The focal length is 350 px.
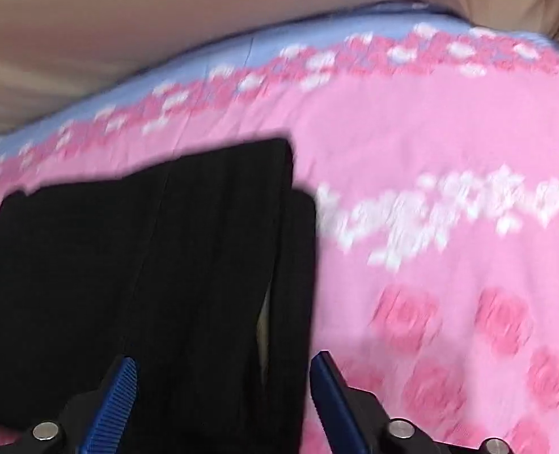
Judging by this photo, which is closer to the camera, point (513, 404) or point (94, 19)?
point (513, 404)

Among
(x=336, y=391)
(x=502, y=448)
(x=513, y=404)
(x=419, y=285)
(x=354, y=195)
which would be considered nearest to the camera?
(x=502, y=448)

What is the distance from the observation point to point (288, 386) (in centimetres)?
15.6

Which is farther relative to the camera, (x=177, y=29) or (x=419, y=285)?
(x=177, y=29)

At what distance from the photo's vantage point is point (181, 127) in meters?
0.379

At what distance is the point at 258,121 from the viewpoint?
0.344m

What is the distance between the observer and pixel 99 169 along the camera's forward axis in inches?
14.32

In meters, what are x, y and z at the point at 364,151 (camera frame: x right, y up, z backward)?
(0.071, 0.064, -0.283)

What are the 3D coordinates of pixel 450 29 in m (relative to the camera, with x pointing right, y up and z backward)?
(0.270, 0.305, -0.430)

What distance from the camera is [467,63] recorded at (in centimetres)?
36.7

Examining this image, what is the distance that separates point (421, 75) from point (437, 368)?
324mm

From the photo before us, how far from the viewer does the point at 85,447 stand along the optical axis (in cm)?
5.8

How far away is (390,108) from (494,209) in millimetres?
149

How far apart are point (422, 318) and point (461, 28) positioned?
491mm

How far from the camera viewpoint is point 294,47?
463 millimetres

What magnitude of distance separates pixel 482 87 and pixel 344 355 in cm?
33.7

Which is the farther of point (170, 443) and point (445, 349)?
point (445, 349)

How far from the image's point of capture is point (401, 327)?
17.8cm

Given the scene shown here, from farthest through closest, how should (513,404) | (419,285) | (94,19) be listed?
(94,19), (419,285), (513,404)

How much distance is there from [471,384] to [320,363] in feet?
0.339

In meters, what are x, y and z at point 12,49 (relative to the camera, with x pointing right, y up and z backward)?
(-0.429, 0.328, -0.413)

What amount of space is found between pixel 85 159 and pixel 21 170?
0.562ft

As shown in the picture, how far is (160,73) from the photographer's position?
0.528 meters
